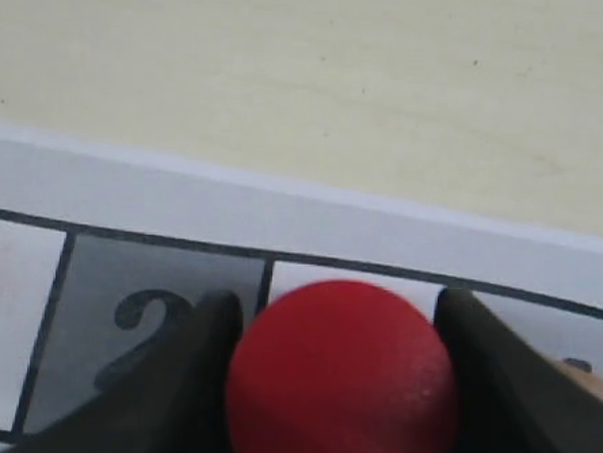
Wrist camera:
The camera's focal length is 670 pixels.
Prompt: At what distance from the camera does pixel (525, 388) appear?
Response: approximately 0.083 meters

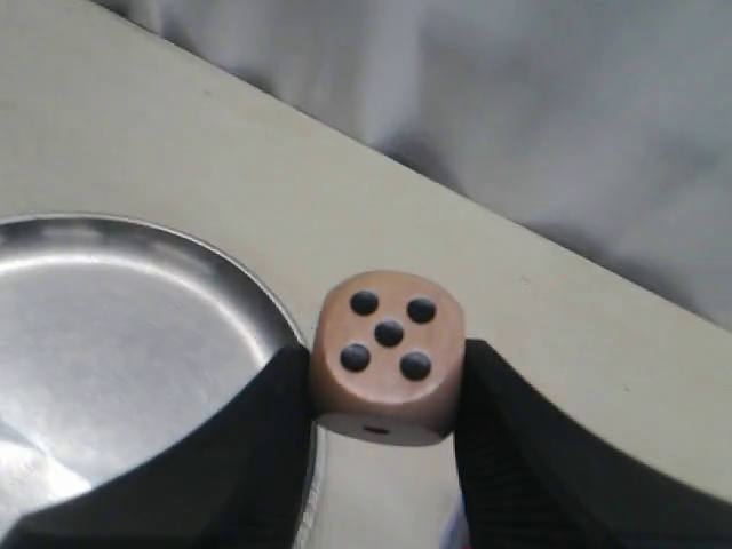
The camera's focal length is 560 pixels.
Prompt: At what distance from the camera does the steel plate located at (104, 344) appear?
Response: approximately 0.301 meters

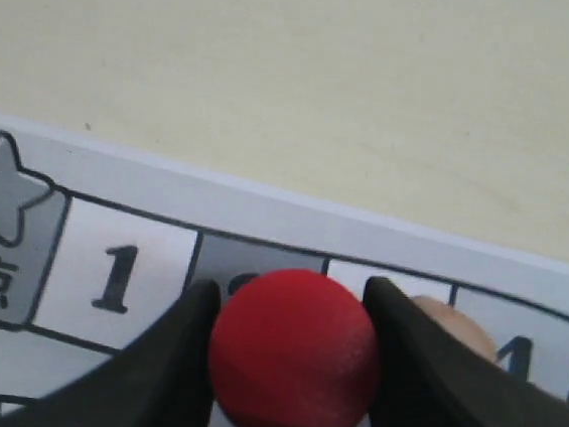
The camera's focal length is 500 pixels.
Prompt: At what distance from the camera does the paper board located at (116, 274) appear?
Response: approximately 0.171 meters

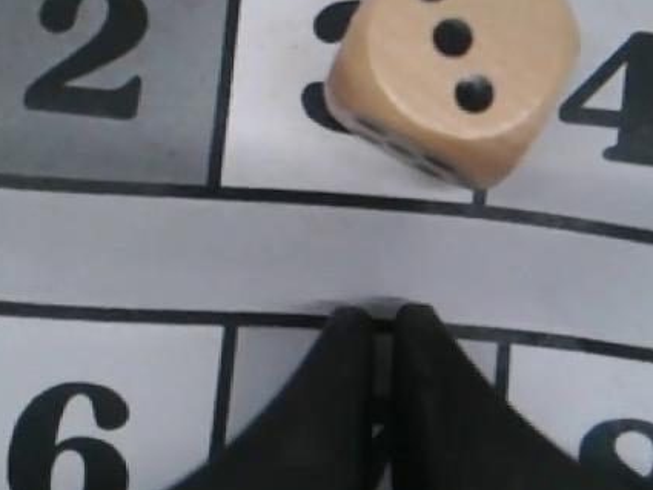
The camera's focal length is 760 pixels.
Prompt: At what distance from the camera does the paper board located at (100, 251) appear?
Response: approximately 0.129 meters

